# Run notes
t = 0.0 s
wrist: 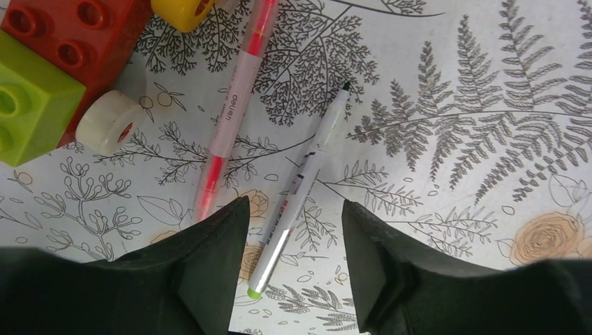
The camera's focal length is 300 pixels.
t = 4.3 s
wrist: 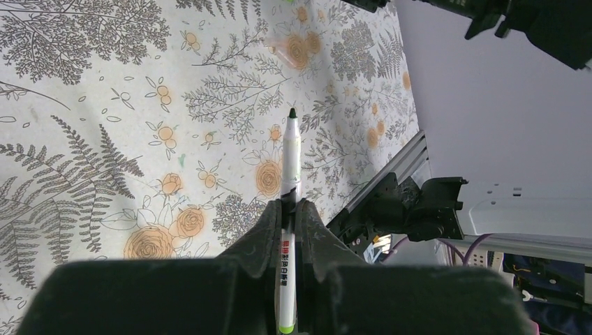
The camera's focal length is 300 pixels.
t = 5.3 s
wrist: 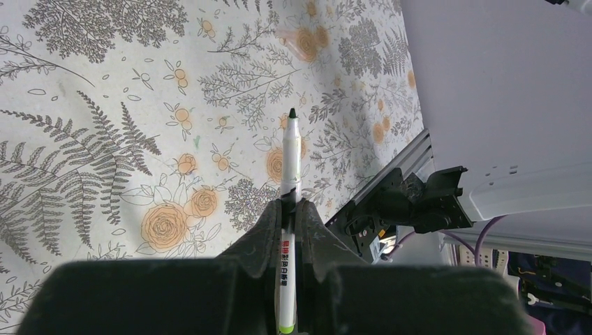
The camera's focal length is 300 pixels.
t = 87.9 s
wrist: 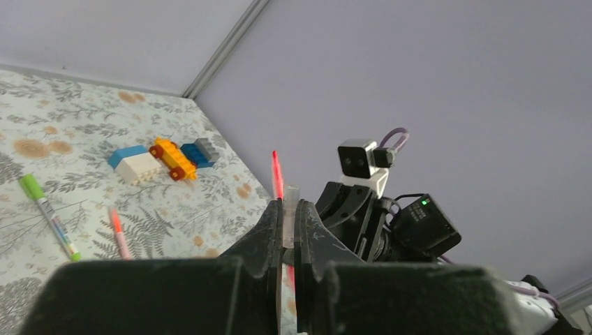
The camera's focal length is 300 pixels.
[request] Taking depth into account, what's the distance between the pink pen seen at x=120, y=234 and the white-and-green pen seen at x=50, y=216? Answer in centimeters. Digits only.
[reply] 8.8
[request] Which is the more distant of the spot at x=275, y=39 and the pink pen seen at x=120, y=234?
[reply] spot at x=275, y=39
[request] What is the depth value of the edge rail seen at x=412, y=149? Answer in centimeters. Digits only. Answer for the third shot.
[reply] 66.2
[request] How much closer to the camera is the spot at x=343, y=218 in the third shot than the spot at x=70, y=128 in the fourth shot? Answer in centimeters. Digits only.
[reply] 7.3
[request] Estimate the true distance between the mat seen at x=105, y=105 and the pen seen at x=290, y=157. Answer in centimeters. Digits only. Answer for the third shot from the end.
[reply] 17.6
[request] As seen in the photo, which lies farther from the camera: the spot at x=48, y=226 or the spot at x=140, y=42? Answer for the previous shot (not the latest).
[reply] spot at x=140, y=42
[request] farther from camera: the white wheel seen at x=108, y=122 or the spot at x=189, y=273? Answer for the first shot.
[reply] white wheel seen at x=108, y=122
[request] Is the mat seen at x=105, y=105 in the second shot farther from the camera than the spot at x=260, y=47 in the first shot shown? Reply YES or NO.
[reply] YES
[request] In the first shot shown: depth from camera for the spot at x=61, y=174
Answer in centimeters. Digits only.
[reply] 15.3
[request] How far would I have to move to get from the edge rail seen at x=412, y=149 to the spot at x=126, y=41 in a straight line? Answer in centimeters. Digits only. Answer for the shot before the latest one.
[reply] 58.0
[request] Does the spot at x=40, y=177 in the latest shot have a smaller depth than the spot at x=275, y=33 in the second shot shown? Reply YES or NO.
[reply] NO
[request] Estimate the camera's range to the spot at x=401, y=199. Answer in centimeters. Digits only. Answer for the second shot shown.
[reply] 48.5
